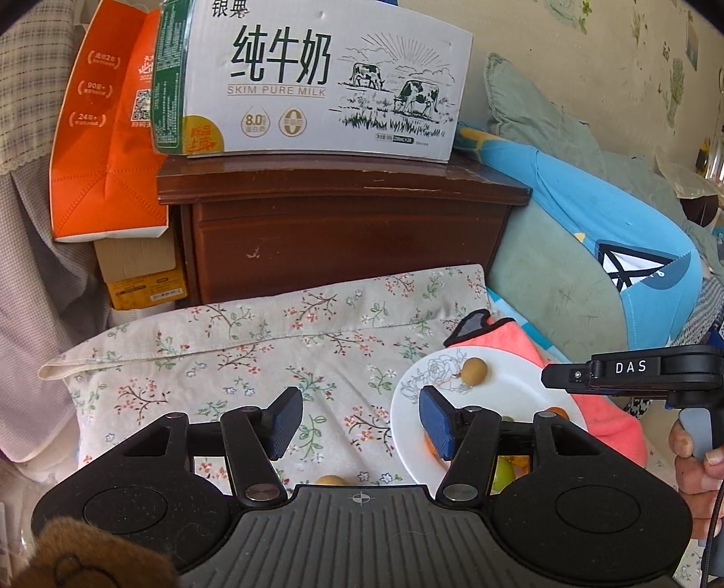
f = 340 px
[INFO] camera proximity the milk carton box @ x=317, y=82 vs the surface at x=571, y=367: the surface at x=571, y=367
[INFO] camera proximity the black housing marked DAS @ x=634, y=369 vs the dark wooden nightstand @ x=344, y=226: the black housing marked DAS
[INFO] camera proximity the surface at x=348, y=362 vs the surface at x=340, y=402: the surface at x=340, y=402
